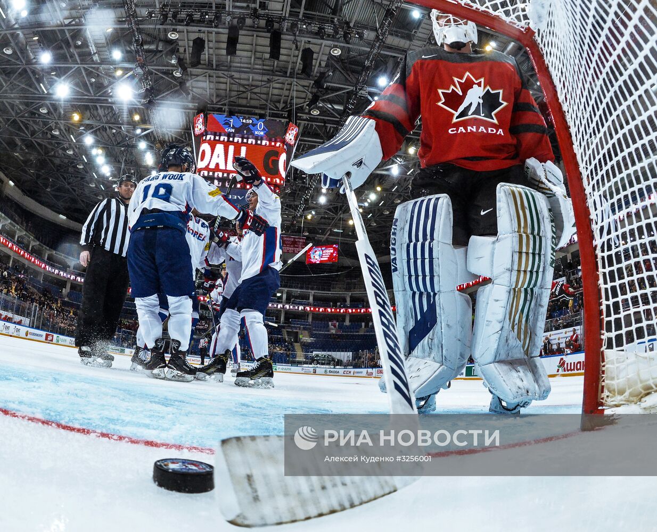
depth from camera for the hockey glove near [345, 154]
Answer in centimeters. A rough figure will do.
The camera is 265 centimeters from the hockey glove near [345, 154].
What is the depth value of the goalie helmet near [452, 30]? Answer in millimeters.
I'd estimate 3013 millimeters.
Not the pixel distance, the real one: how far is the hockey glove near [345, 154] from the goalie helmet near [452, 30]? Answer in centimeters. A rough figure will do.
My estimate is 96 centimeters.
